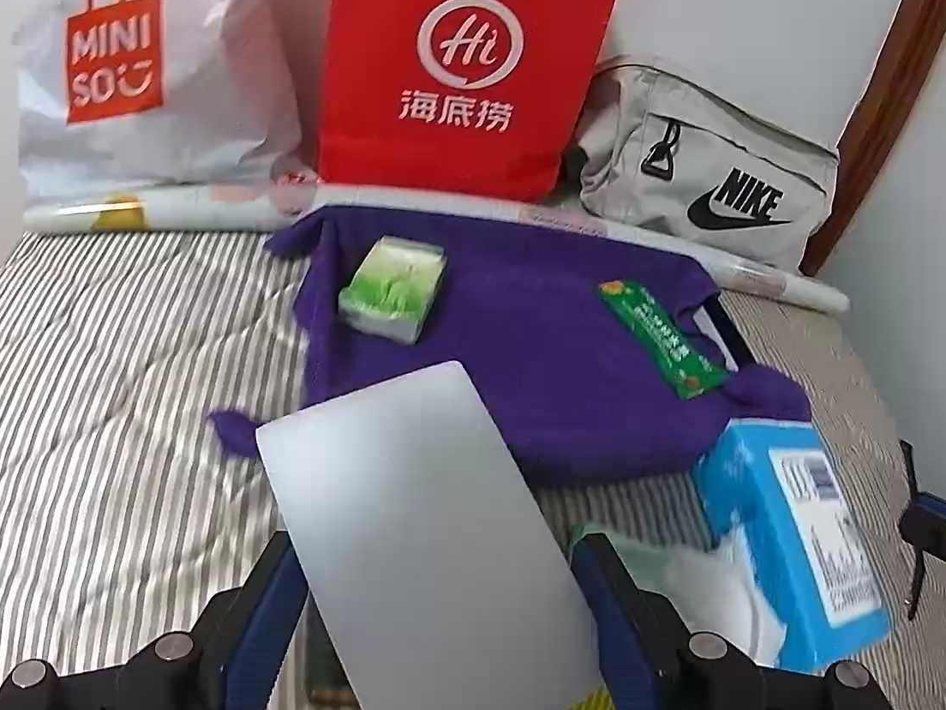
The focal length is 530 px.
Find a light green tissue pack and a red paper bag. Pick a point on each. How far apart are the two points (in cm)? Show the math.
Light green tissue pack: pixel (388, 297), depth ≈ 32.4 cm
Red paper bag: pixel (464, 19), depth ≈ 33.1 cm
Difference in the image plane ≈ 24.2 cm
Depth difference = 33.1 − 32.4 = 0.7 cm
Distance = √(difference in the image plane² + depth difference²) = √(24.2² + 0.7²) = 24.2 cm
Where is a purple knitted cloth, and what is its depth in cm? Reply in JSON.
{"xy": [569, 387], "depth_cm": 34.5}
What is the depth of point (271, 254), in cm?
37.6
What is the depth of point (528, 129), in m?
0.420
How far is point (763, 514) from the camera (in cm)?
24.9
